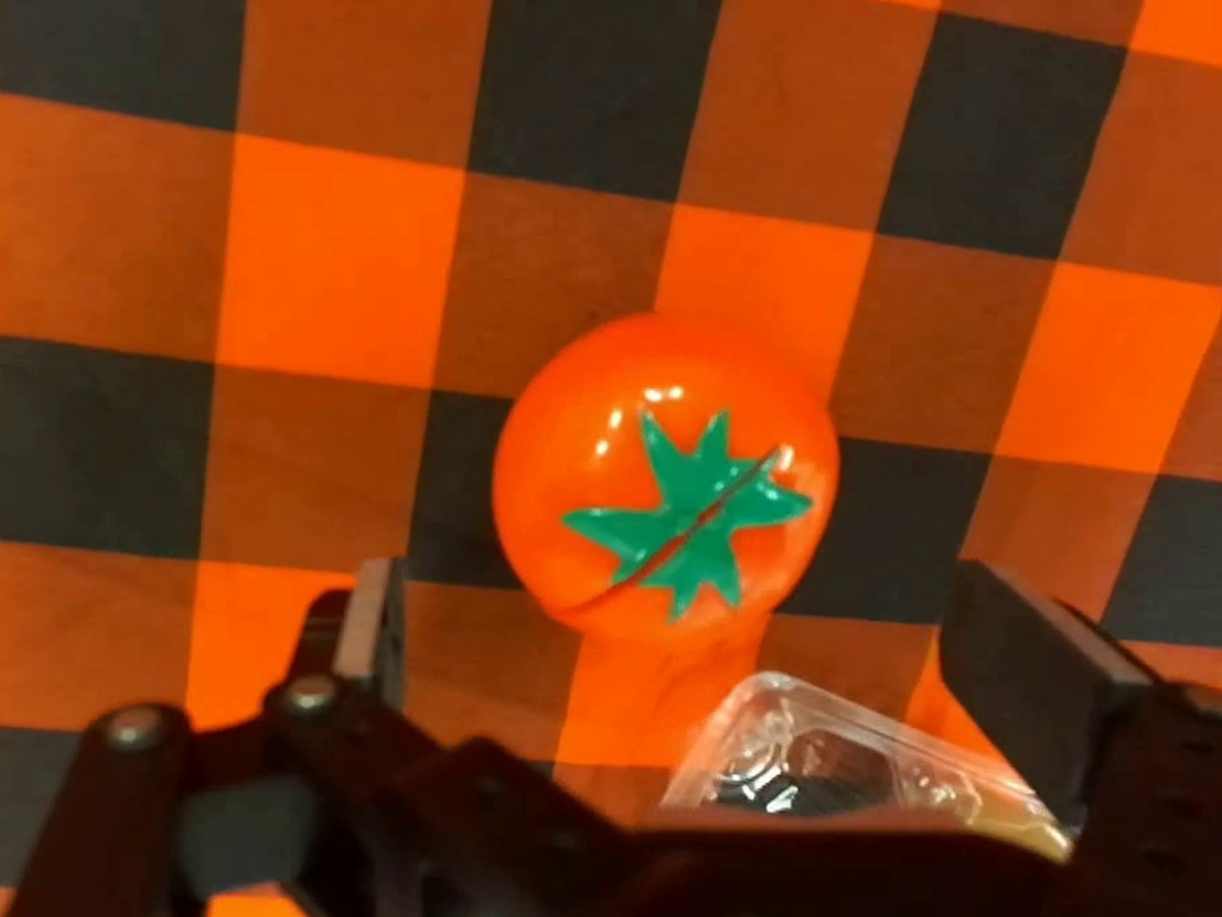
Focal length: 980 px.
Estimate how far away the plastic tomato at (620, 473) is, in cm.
16.2
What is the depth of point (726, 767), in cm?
21.8
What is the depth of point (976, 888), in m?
0.089
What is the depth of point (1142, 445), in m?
0.213
